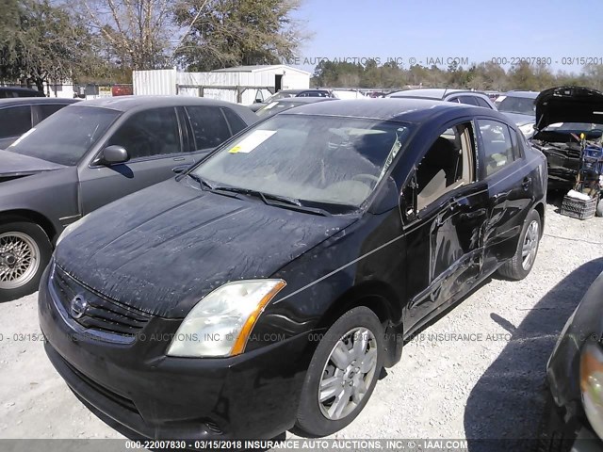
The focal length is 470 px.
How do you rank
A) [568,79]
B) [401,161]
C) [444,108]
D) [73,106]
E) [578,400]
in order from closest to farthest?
[578,400] < [401,161] < [444,108] < [73,106] < [568,79]

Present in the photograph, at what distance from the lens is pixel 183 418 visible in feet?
6.65

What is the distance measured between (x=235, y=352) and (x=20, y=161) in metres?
3.43

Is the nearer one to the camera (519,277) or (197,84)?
(519,277)

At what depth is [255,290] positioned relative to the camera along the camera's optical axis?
2135 millimetres

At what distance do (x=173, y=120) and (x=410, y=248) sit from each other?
3.38 m

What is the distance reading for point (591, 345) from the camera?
6.22 ft

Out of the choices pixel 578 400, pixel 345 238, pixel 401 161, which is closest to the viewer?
pixel 578 400

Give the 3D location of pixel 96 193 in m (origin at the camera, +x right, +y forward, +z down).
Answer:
(-1.89, 4.38, -0.30)

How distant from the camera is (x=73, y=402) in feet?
9.08

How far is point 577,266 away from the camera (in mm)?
5078

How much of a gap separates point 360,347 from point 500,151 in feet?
7.76

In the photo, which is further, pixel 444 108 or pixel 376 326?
pixel 444 108

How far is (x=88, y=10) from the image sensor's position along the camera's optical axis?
26.3 m

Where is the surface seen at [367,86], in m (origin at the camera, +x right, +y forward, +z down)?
(5.06, 36.16, -10.65)

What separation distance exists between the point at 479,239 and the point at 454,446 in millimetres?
1559

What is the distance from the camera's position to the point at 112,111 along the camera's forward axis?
4.85 meters

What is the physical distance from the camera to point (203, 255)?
2.34m

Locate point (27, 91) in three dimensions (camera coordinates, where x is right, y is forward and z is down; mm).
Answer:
(-5256, 9117, -2578)

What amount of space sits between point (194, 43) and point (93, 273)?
32.0 meters

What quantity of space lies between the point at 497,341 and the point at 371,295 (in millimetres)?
1584

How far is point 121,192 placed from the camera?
14.9ft

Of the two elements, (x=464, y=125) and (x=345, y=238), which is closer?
(x=345, y=238)
